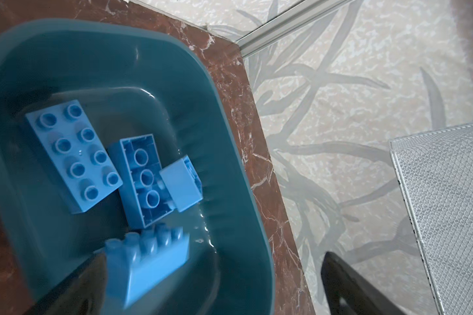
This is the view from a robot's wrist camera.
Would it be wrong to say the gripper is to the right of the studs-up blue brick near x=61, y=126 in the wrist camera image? no
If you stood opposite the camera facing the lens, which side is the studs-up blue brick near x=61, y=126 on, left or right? right
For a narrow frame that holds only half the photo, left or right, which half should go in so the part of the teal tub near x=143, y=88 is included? left
